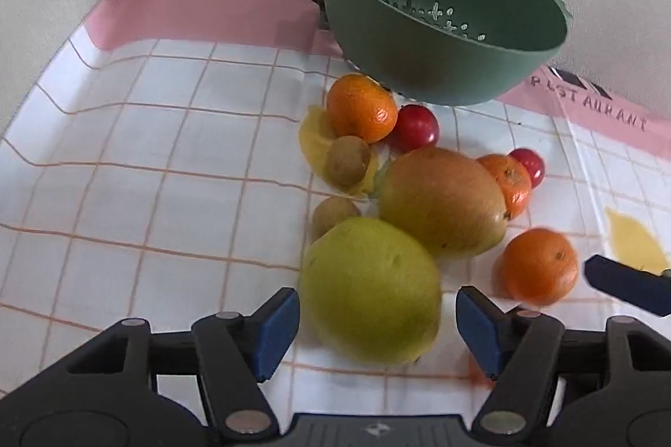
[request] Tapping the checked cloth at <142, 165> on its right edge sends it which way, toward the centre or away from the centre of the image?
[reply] Away from the centre.
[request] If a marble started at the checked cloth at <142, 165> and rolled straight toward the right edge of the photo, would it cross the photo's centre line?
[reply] Yes.
